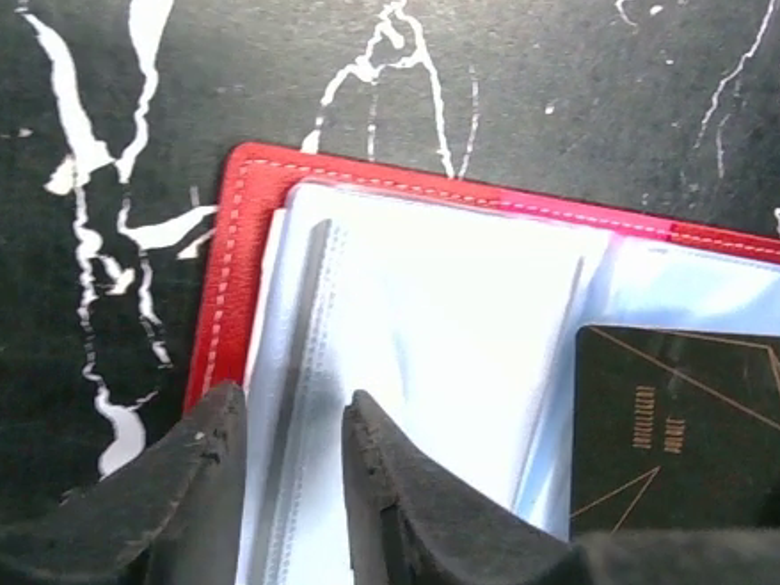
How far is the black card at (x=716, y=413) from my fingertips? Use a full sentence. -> Measured at the fingertips, my distance to the black card at (x=716, y=413) is 8.8 centimetres.
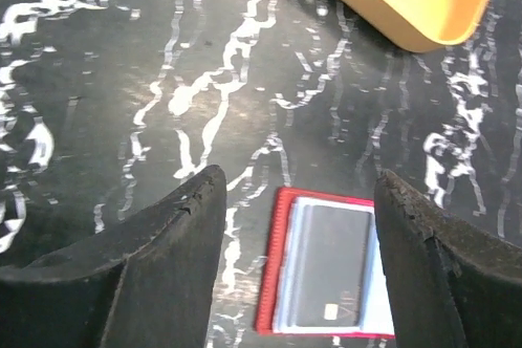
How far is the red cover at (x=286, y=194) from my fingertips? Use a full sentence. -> Measured at the fingertips, my distance to the red cover at (x=286, y=194) is 18.4 centimetres.
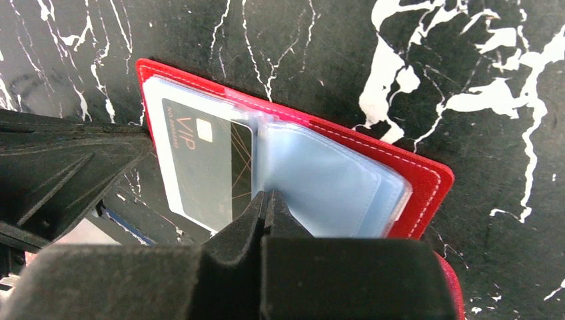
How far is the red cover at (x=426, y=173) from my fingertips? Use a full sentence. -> Measured at the fingertips, my distance to the red cover at (x=426, y=173) is 7.6 centimetres.
